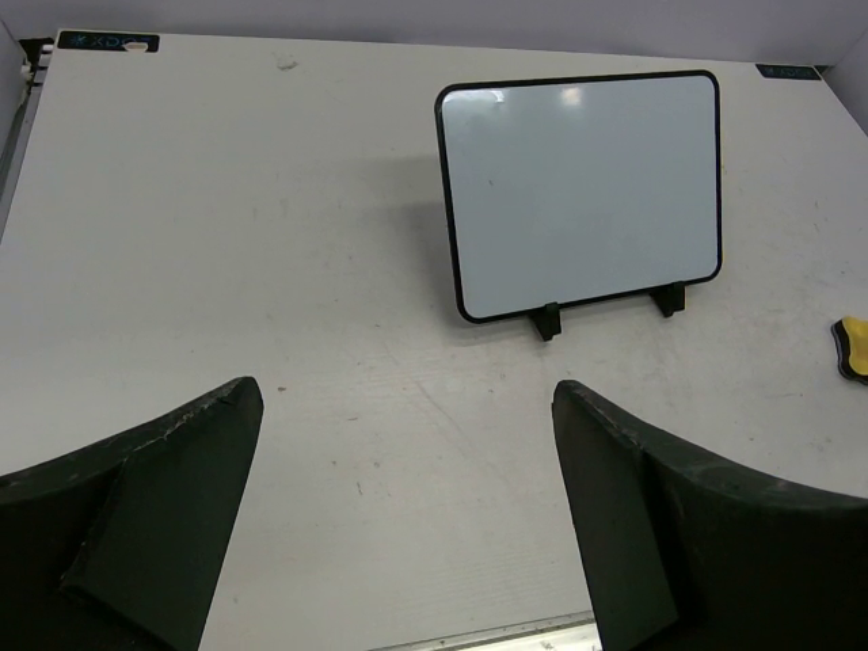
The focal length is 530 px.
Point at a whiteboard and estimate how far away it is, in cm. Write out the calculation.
Pixel: (583, 191)
Opposite edges: (576, 77), (589, 302)
Span in pixels = √((589 − 576)² + (302 − 77)²) = 225 px
Actual span ≈ 20.9 cm
Distance = focal length × actual span ÷ span in pixels = 530 × 20.9 ÷ 225 = 49.2 cm
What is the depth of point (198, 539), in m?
0.11
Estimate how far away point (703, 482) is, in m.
0.08
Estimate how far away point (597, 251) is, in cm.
52.0
